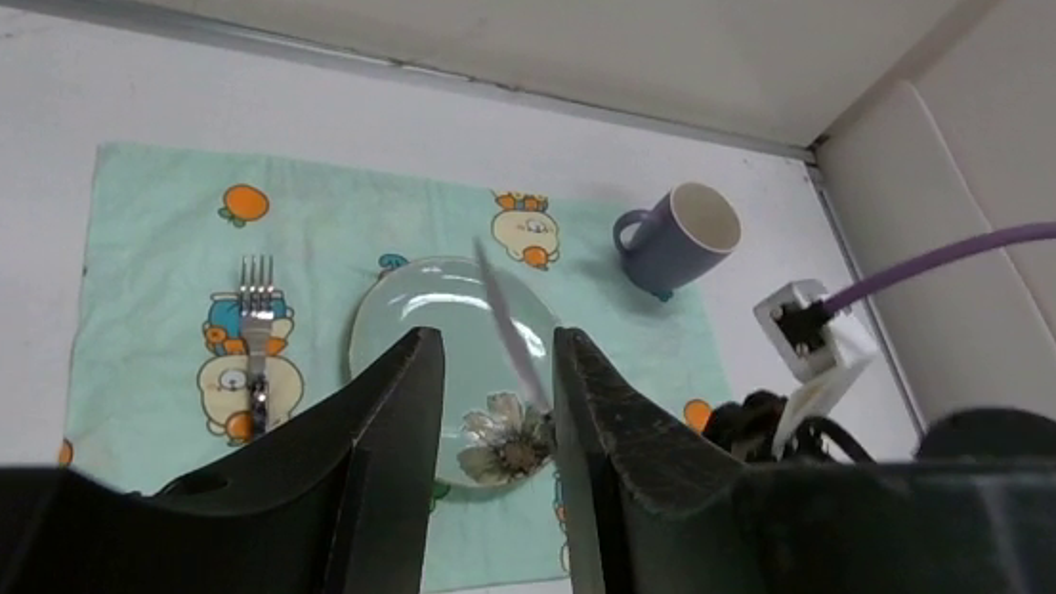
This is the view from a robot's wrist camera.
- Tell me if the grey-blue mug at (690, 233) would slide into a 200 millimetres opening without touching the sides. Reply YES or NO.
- YES
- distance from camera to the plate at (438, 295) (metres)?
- roughly 0.637 metres
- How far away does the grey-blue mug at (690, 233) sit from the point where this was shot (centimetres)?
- roughly 72.7 centimetres
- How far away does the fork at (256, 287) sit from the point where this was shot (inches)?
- roughly 22.4 inches
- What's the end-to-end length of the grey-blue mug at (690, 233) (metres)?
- roughly 0.120 metres
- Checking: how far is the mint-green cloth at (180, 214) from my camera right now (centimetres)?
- roughly 57.4 centimetres
